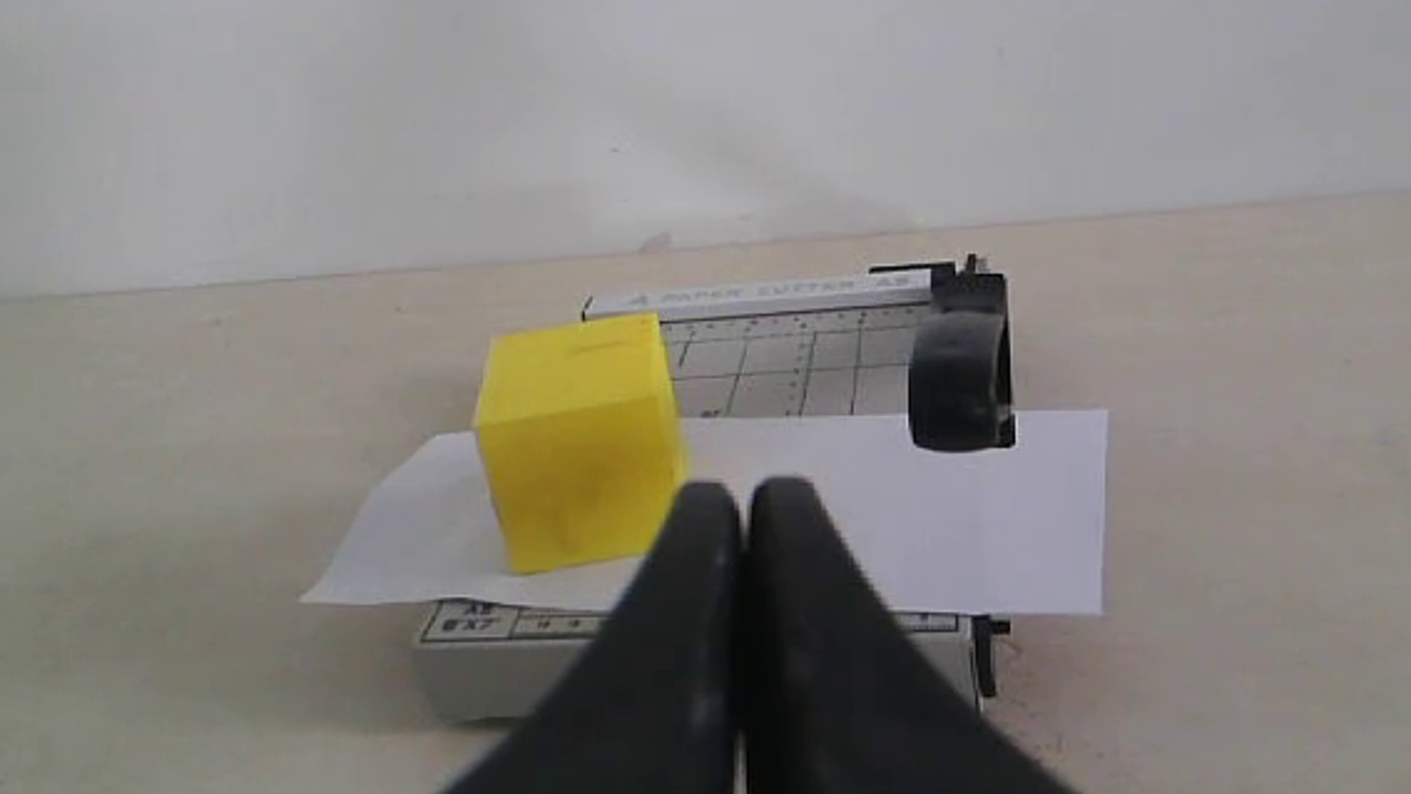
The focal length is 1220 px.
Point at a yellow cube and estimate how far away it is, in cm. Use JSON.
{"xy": [581, 434], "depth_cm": 39.2}
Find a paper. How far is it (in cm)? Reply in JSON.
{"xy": [971, 533], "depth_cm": 39.1}
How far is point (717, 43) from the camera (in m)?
0.667
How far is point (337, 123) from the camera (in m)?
0.735
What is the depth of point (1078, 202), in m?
0.669
